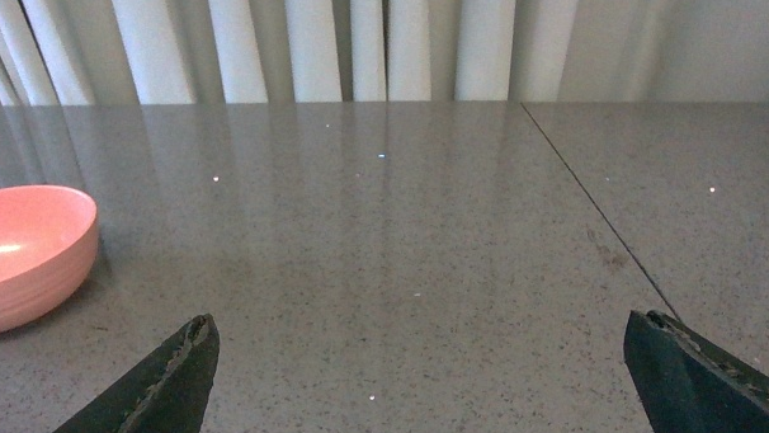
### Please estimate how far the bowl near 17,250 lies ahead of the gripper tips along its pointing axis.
23.6 cm in the pointing direction.

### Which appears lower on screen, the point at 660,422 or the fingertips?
In the camera image, the point at 660,422 appears lower than the fingertips.

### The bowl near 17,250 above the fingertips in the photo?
Yes.

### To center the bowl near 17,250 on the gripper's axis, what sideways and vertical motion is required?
The in-plane displacement from the gripper axis to the bowl near 17,250 amounts to 27.2 cm left and 14.5 cm down.

